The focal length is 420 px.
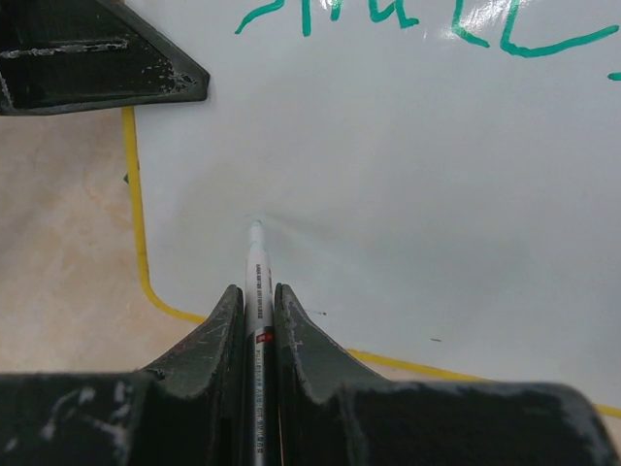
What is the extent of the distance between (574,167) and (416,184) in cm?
6.1

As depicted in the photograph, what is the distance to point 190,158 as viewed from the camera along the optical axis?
198mm

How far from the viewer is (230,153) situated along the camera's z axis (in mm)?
194

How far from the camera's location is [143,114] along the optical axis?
189mm

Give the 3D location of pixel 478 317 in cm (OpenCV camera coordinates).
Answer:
(8.7, 4.4, 22.5)

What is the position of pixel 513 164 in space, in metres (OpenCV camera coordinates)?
(0.083, -0.028, 0.179)

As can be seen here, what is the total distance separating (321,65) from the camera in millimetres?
169

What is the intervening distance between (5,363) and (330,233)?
0.803 feet

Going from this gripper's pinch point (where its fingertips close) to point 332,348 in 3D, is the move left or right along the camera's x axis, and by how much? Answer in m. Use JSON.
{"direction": "right", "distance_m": 0.022}

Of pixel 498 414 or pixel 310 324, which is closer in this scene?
pixel 498 414

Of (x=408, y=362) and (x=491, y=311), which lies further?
(x=408, y=362)

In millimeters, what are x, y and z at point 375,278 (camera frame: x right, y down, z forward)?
(33, 23, 221)

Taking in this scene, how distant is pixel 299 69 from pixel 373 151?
0.153 feet

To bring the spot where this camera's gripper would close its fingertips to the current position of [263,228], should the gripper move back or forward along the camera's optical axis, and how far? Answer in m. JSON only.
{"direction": "forward", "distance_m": 0.050}

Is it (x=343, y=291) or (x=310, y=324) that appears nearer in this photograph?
(x=310, y=324)

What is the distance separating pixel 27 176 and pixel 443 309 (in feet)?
1.061

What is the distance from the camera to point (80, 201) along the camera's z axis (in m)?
0.312

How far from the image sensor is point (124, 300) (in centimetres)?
28.7

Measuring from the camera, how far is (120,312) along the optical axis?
0.932 ft

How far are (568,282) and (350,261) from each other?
10.1cm

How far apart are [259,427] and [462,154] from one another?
137 mm

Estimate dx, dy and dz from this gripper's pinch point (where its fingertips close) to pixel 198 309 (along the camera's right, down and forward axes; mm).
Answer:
(-52, 25, 104)

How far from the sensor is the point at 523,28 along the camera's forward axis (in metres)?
0.154

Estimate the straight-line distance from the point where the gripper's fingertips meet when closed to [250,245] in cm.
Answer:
3.2

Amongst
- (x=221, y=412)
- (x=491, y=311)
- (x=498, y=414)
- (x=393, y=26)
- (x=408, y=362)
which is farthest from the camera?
(x=408, y=362)

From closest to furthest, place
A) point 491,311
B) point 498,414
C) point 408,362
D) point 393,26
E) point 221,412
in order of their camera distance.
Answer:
point 498,414 → point 221,412 → point 393,26 → point 491,311 → point 408,362

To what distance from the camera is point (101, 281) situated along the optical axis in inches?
11.46
